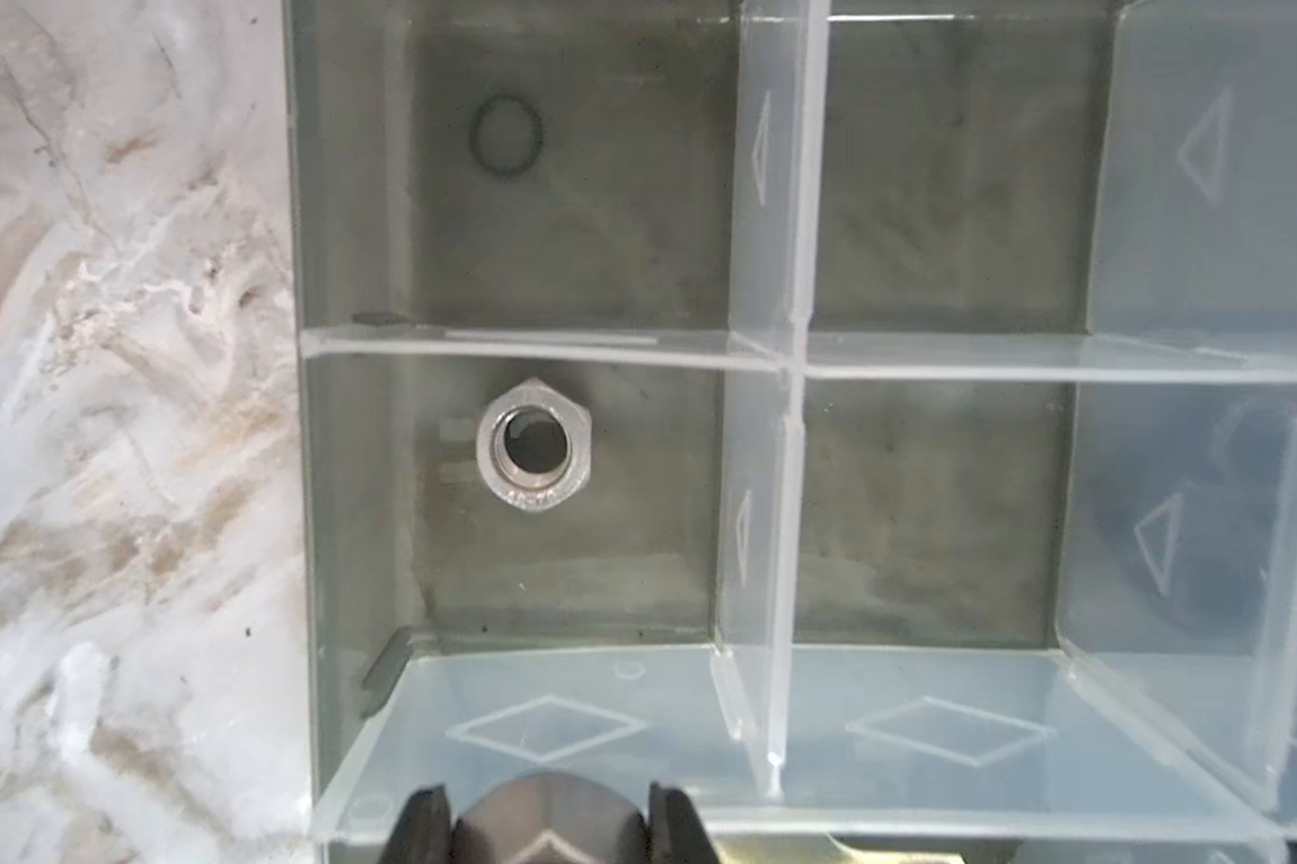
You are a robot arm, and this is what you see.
need width of the silver metal hex nut at x=532, y=432
(in mm)
Answer: Measured across, the silver metal hex nut at x=532, y=432 comes to 27 mm.
What depth does the camera see the silver metal hex nut at x=532, y=432 at, in mm?
Answer: From where the picture was taken, the silver metal hex nut at x=532, y=432 is about 168 mm away.
